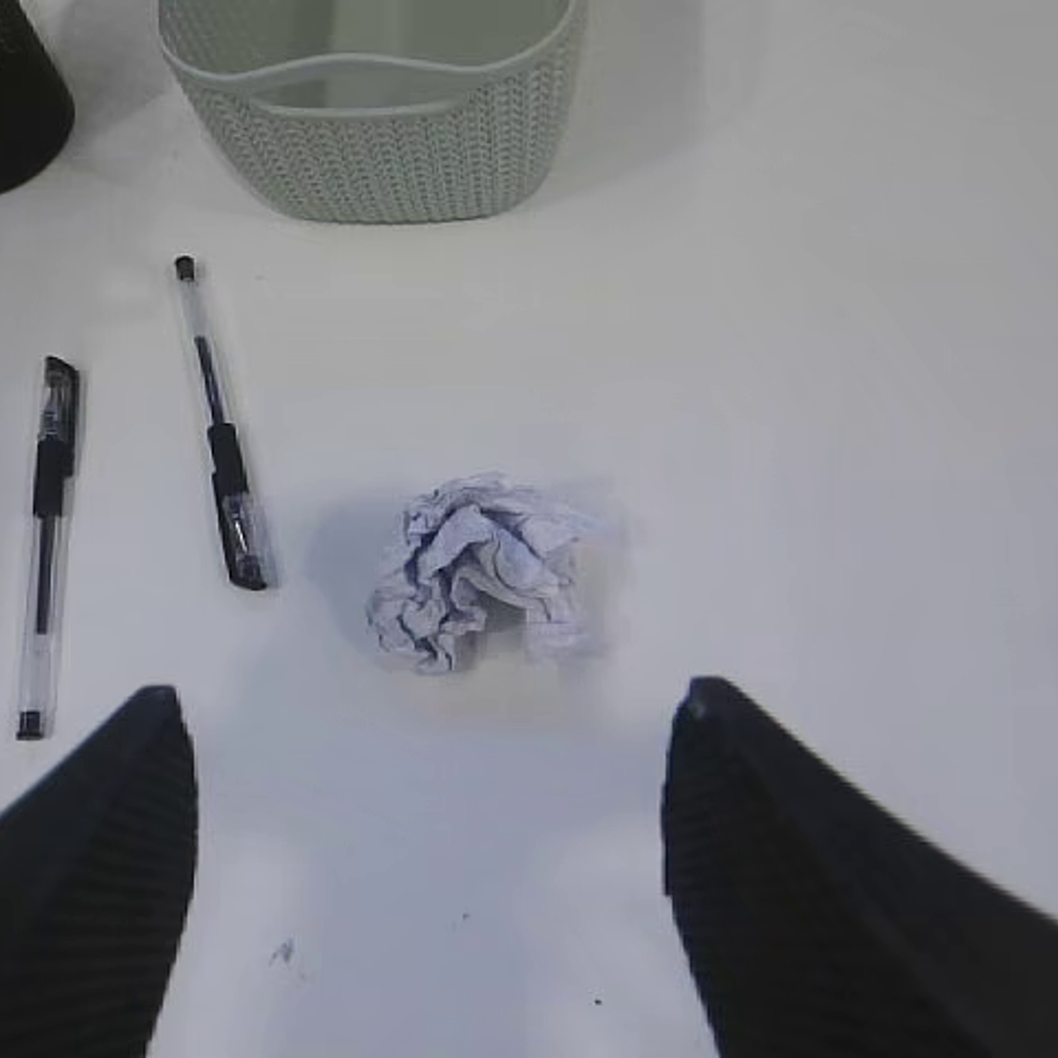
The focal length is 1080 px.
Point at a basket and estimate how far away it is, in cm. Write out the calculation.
Position in the image: (362, 111)
Edges: (197, 111), (565, 111)
Apparent size = 565 - 197 = 368 px
Actual size ≈ 13.0 cm
Depth = focal length × actual size / apparent size = 1080 × 13.0 / 368 = 38.2 cm
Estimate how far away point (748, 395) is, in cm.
38.6
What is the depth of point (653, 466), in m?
0.380
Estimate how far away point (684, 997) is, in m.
0.312
